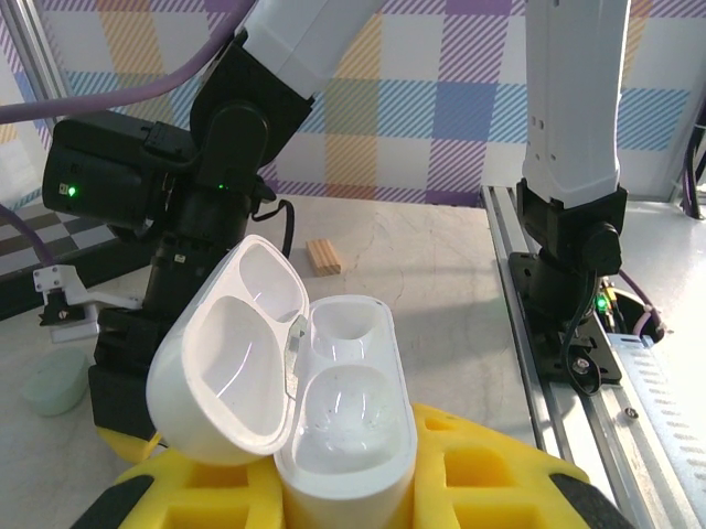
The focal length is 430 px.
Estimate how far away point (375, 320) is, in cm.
9.8
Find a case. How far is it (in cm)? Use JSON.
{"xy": [343, 423], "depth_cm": 6.5}
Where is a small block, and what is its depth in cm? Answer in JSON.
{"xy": [322, 257], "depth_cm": 51.9}
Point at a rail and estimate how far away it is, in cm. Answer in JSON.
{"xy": [567, 425], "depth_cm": 34.5}
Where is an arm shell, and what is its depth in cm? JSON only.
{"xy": [568, 89], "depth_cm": 29.7}
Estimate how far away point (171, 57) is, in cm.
68.8
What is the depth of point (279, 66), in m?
0.241
